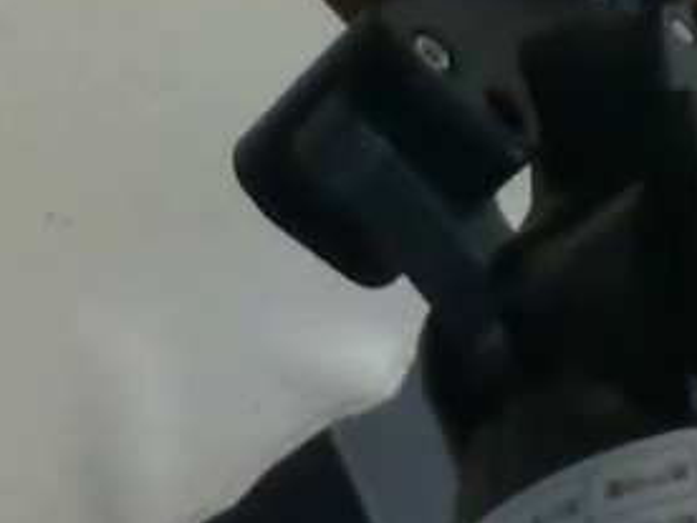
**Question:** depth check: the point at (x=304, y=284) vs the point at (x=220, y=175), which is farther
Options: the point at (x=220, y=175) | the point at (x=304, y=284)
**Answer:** the point at (x=304, y=284)

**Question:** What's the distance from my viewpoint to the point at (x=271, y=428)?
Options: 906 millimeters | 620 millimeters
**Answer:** 906 millimeters

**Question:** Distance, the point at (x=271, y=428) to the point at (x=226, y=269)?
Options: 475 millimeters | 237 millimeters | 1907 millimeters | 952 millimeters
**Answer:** 237 millimeters

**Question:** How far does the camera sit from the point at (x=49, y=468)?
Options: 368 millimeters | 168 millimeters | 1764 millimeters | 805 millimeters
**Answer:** 805 millimeters

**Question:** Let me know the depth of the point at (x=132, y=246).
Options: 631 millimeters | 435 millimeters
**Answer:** 631 millimeters

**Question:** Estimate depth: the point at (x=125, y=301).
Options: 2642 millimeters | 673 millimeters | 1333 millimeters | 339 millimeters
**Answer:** 673 millimeters

